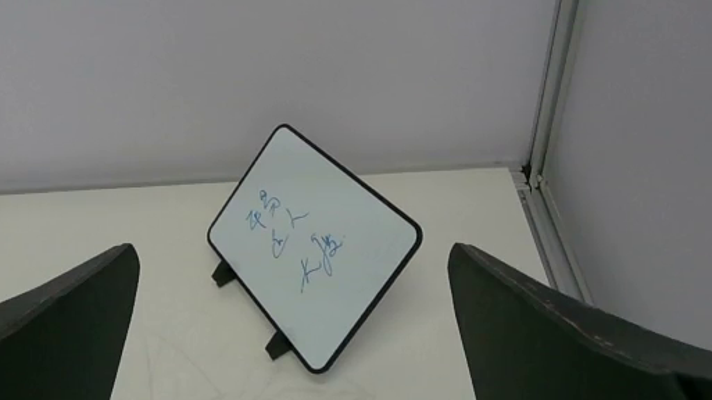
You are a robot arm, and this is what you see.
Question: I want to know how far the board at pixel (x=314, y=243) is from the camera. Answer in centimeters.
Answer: 67.1 cm.

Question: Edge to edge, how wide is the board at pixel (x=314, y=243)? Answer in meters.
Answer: 0.209 m.

